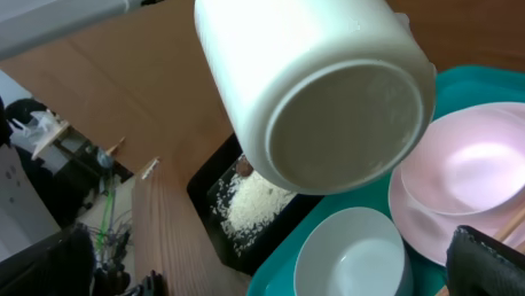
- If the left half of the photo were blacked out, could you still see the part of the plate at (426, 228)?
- yes
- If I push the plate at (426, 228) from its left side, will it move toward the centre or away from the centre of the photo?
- away from the centre
